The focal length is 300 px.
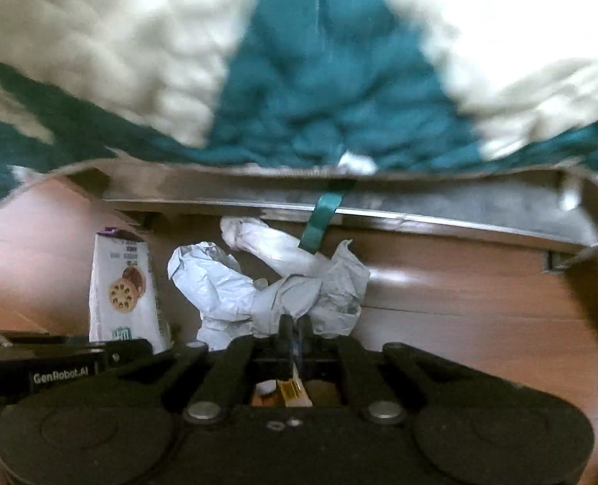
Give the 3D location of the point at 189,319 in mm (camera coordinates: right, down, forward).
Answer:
(-130, 91, 340)

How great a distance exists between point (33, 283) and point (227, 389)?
1.921 ft

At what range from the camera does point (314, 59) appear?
3.18 inches

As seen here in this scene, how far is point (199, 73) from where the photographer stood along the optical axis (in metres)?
0.090

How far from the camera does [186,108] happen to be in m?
0.109

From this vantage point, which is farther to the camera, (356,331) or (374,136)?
(356,331)

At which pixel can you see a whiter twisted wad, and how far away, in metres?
(269, 242), 0.323 metres

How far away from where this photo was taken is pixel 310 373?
0.307ft

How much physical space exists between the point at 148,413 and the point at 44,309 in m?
0.533

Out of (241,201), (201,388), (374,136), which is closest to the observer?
(201,388)

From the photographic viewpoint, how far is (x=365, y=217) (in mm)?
246

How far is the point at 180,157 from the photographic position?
0.153 metres

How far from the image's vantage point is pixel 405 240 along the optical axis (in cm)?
32.9

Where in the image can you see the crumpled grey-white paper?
[261,288]

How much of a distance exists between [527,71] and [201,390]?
12.7 cm

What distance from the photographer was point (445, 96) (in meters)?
0.084

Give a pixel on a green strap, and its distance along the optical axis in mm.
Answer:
[323, 222], 254 mm

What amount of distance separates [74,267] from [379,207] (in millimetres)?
456

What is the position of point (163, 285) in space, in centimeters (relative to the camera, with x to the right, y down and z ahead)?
(-17.2, 5.4, 35.8)

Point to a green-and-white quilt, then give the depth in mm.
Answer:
(323, 74), 86 mm

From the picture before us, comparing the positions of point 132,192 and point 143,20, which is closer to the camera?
point 143,20
